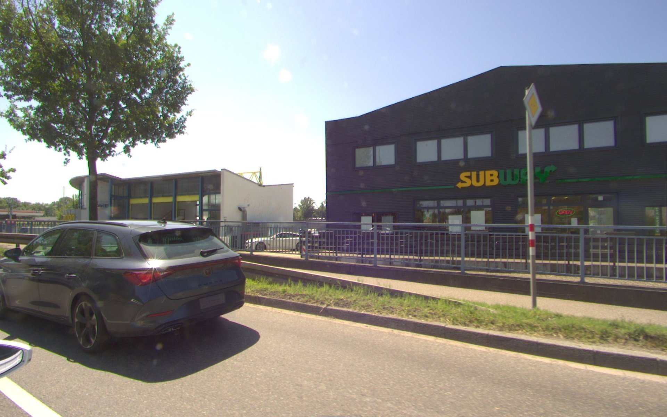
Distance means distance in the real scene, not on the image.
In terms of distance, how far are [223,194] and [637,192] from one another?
1002 inches

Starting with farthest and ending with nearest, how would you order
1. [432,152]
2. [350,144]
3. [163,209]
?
[163,209] → [350,144] → [432,152]

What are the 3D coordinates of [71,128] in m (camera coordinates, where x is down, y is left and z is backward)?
(-2.52, 7.91, -10.29)

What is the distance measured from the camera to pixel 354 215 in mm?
18352

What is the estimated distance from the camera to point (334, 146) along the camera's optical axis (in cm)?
1889

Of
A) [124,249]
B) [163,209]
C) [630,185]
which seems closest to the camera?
[124,249]

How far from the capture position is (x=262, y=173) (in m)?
32.6

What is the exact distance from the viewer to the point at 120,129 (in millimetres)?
10428

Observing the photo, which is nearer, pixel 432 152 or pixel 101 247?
pixel 101 247

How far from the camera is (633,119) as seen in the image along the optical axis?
1330 centimetres

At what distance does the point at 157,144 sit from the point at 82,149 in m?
2.19

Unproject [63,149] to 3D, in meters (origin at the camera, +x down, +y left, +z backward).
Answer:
(-2.11, 9.17, -11.55)

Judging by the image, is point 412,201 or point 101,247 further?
point 412,201

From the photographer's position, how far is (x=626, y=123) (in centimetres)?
1336

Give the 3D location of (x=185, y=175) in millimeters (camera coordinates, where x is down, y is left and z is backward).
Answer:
(-3251, 12700, -29242)

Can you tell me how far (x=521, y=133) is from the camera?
15.0 m

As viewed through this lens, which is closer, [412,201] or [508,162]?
[508,162]

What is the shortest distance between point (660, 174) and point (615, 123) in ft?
8.04

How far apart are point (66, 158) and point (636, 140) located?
2091cm

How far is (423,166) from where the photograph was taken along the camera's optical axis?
16.8 metres

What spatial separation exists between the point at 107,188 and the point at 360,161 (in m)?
27.8

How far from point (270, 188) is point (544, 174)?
80.6ft

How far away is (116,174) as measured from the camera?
3180 cm
